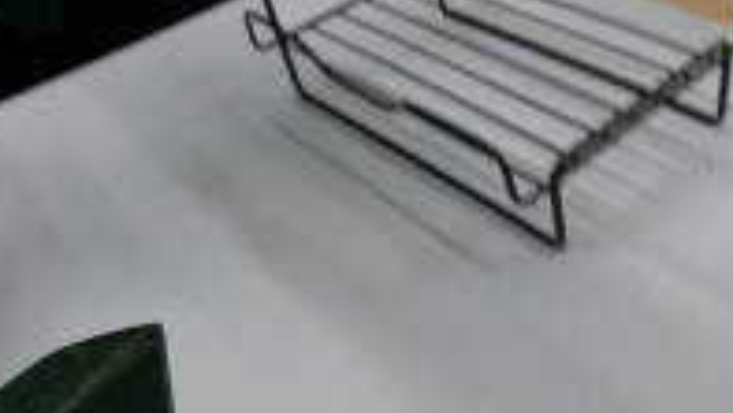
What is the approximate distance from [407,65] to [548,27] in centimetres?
8.2

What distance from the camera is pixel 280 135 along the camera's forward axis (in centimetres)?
43.2

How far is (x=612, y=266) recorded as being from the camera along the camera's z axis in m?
0.307

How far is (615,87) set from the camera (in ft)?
1.303

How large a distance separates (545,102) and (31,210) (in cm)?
25.9

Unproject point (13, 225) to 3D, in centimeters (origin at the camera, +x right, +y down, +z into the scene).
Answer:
(-16.9, 1.1, 42.4)

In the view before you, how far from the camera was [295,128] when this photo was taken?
436 mm

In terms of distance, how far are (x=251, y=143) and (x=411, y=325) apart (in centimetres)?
16.6

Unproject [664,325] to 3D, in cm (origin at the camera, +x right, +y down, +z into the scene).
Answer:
(10.7, 4.2, 27.7)

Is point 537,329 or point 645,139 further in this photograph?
point 645,139

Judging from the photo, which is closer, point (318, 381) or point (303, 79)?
point (318, 381)

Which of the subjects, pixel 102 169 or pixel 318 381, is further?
pixel 102 169

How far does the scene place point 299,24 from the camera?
1.727 ft

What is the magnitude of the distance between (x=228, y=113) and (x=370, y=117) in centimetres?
8.3

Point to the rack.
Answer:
(526, 53)

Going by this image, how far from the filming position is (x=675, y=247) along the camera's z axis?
30.6 centimetres

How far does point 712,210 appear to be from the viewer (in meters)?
0.317

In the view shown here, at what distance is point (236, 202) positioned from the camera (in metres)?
0.397
